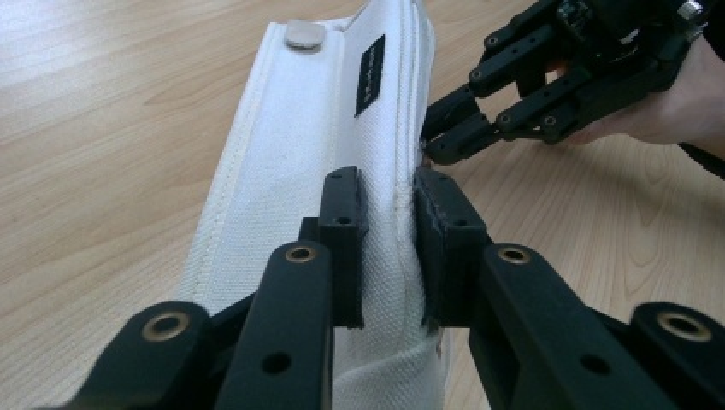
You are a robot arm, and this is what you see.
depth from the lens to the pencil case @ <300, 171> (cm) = 20
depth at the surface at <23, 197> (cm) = 16
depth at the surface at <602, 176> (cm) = 29
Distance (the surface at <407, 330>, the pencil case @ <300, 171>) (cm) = 13
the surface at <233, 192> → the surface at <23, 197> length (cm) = 9
